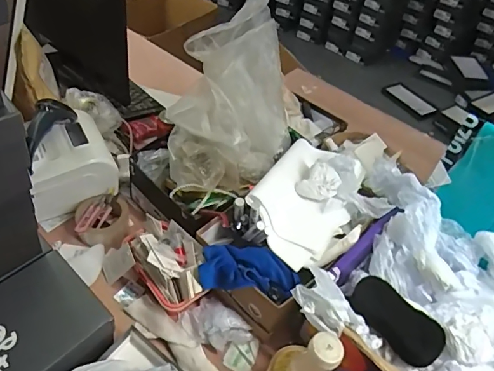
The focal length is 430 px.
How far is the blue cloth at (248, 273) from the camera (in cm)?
69.5
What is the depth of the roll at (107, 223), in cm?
83.2
